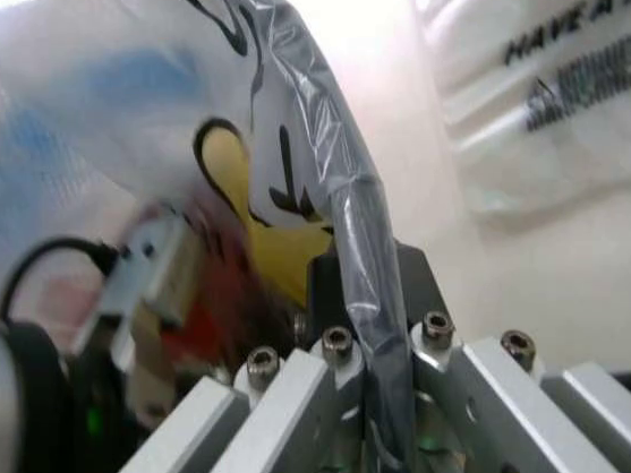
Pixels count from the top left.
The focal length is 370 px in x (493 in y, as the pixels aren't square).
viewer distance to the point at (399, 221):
43 cm.
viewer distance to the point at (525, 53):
31 cm.
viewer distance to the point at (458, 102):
35 cm.
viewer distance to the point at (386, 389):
8 cm.
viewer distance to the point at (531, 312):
41 cm.
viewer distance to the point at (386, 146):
40 cm.
